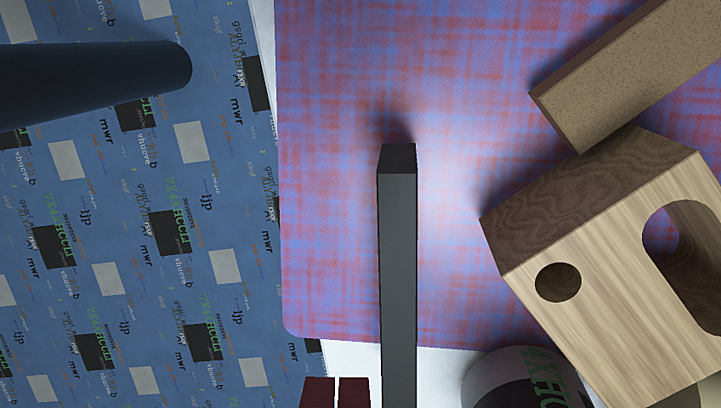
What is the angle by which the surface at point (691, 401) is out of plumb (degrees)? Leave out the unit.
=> 0
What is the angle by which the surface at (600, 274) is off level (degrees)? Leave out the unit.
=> 0
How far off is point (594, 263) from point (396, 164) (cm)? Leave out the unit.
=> 8.3
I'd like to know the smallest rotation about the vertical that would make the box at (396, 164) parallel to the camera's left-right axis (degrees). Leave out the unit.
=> 88
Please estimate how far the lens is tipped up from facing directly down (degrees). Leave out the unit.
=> 20
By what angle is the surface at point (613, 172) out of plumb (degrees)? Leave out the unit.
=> 0
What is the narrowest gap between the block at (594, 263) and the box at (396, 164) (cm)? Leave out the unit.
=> 3.2
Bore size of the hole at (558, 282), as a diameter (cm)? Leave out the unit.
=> 1.7
